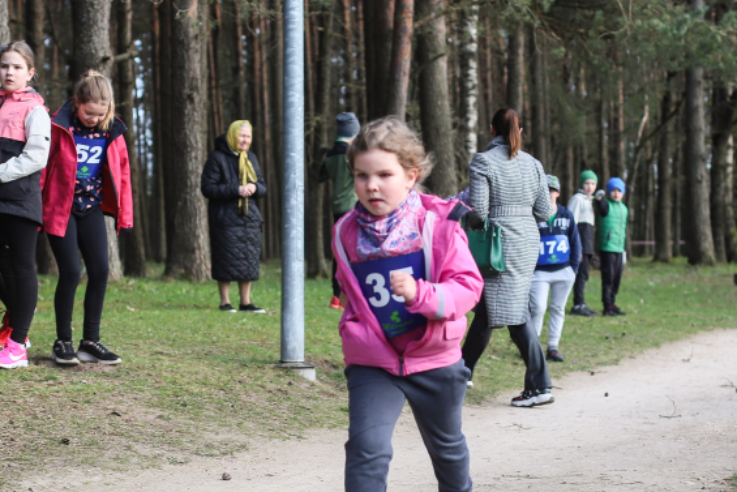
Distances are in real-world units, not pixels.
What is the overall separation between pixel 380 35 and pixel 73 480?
48.2ft

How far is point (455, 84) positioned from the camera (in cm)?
3983

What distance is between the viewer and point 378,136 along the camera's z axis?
4746 millimetres

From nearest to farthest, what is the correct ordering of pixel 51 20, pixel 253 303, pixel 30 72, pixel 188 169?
pixel 30 72 < pixel 253 303 < pixel 188 169 < pixel 51 20

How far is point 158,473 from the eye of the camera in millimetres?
7288

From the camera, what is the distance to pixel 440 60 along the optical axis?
2158 centimetres

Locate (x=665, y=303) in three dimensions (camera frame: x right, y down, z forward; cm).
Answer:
(517, 100, 2176)

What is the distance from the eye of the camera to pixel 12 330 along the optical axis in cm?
894

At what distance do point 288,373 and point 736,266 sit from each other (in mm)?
27847

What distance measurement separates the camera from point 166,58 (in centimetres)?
3289

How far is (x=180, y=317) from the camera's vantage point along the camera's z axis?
43.5 feet

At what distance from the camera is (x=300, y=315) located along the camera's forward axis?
1067cm

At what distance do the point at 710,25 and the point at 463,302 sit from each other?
19.1 m

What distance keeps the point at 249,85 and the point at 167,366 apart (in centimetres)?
3040

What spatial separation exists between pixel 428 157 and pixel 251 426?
4.31m

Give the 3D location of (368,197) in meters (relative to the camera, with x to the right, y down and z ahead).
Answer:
(0.00, -0.18, 4.77)

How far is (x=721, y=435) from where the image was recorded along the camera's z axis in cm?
860

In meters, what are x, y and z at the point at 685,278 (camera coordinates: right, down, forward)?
(7.45, 0.77, 29.45)

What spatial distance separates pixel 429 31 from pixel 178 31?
449 centimetres

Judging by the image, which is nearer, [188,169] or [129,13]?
[188,169]

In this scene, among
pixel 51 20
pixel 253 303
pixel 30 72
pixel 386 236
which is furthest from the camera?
pixel 51 20

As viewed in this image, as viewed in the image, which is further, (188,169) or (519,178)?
(188,169)

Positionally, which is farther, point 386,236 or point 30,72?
point 30,72
